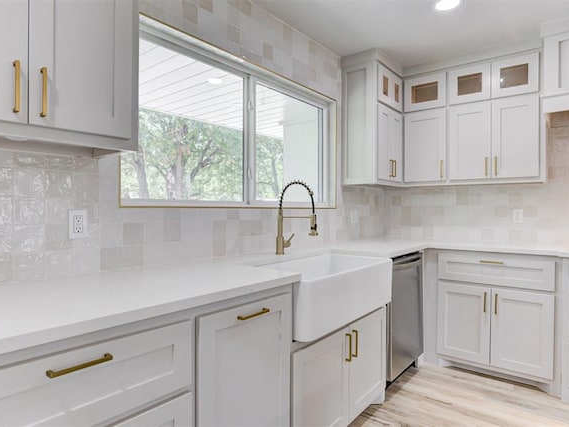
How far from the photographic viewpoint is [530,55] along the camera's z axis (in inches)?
110

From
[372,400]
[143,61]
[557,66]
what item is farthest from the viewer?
[557,66]

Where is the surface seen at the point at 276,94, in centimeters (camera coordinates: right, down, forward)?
(-6, -83, 261)

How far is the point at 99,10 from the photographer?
3.90 feet

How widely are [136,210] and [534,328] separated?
2.64 meters

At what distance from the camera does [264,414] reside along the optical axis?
1391mm

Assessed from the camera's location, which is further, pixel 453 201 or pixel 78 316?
pixel 453 201

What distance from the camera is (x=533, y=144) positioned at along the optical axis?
9.13 feet

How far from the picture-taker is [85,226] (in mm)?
1454

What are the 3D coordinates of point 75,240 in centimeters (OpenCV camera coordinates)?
(-81, 10, 142)

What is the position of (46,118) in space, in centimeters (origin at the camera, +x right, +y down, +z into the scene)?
(-69, -27, 106)

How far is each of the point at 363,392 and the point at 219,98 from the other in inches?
72.7

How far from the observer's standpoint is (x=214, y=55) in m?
2.07

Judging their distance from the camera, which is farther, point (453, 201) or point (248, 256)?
point (453, 201)

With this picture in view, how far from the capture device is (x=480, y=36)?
2.77m

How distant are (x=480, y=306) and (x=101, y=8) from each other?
114 inches

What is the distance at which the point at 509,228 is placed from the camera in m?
3.12

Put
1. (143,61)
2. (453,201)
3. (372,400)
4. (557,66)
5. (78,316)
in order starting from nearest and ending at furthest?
(78,316) → (143,61) → (372,400) → (557,66) → (453,201)

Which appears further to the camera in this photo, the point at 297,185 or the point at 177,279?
the point at 297,185

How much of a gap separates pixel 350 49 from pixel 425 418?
8.50 ft

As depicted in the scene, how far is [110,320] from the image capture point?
2.94 ft

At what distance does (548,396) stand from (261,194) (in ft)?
7.55

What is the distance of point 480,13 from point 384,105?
2.87 feet
